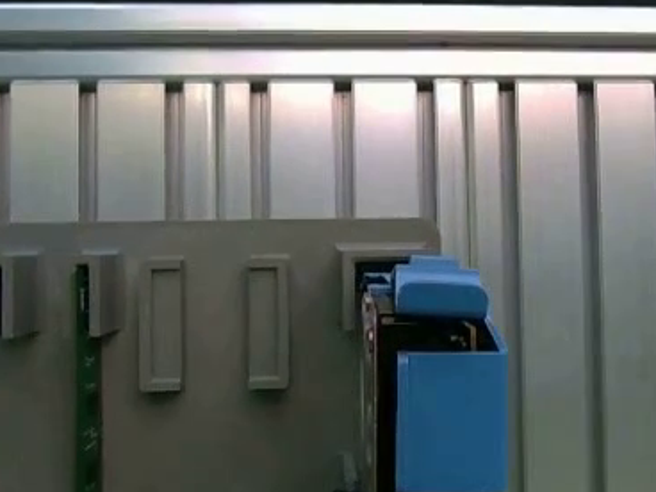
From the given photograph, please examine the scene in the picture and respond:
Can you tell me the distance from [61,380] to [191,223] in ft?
0.296

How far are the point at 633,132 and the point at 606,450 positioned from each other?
156mm

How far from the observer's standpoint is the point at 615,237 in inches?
13.22

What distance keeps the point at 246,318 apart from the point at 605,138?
7.59 inches

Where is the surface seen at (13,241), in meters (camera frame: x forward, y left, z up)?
(0.324, 0.139, 0.002)

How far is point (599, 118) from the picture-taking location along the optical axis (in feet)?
1.099

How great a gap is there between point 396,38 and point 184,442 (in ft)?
0.697

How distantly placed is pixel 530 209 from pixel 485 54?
0.078m

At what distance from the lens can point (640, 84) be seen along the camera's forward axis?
13.21 inches

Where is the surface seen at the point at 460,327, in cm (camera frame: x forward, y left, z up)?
(13.2, -2.5, -1.5)

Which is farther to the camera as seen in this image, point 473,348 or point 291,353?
point 291,353

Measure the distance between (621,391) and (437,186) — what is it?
134 mm

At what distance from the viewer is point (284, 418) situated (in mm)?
325

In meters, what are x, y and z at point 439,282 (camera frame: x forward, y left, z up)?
(0.131, -0.021, -0.007)

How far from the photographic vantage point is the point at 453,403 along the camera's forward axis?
0.121 m

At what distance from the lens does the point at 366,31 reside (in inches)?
13.07

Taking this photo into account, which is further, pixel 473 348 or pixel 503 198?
pixel 503 198

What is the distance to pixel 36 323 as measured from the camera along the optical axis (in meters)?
0.324

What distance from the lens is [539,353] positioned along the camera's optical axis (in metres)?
0.335

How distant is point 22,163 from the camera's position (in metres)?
0.333
